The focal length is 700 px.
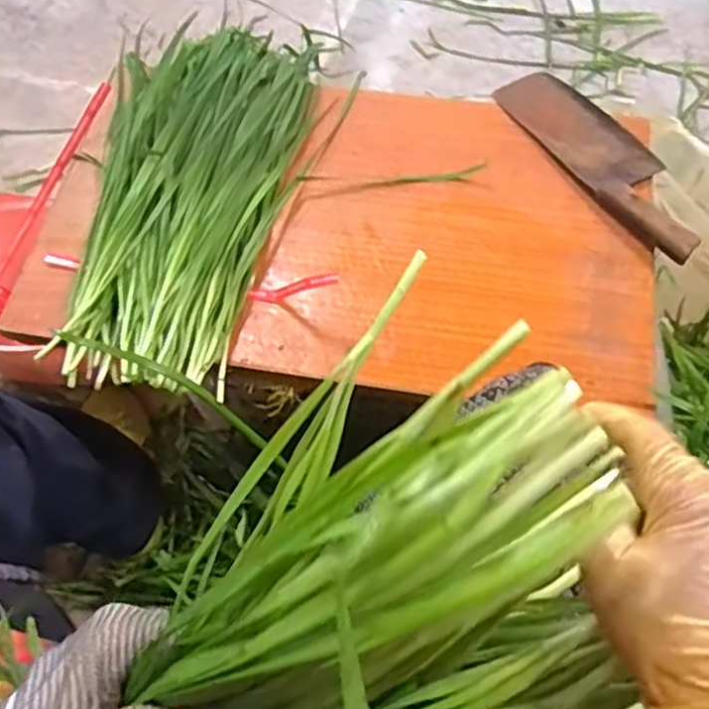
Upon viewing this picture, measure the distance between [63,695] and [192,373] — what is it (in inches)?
13.80

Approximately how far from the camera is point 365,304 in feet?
2.197

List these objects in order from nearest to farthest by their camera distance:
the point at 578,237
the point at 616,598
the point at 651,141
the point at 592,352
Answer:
the point at 616,598 → the point at 592,352 → the point at 578,237 → the point at 651,141

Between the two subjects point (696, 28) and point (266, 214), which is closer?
point (266, 214)

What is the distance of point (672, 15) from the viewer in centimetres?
129.7

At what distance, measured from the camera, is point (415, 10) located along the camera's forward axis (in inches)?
51.55

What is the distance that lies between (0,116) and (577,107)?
969mm

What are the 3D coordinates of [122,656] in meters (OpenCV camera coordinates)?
(-0.102, 0.133, 0.311)

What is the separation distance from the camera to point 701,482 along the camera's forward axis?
28.3 cm

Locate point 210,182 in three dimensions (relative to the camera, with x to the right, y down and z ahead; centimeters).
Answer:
(-14.4, -17.1, 69.6)

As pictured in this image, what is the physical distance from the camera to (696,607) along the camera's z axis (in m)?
0.261

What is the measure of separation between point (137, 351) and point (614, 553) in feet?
1.476

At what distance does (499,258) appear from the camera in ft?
2.251

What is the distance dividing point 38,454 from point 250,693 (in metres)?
0.432

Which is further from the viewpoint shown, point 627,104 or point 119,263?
point 627,104

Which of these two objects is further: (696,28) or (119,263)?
(696,28)

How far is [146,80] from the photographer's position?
74.3 cm

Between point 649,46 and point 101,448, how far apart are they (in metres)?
1.147

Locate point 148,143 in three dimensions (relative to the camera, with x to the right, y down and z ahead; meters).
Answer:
(-0.211, -0.216, 0.712)

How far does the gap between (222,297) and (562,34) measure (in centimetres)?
96.1

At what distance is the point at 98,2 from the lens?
132.7cm

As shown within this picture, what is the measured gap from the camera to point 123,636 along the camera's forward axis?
31.5 centimetres

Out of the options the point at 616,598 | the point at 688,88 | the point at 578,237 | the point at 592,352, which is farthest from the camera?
the point at 688,88
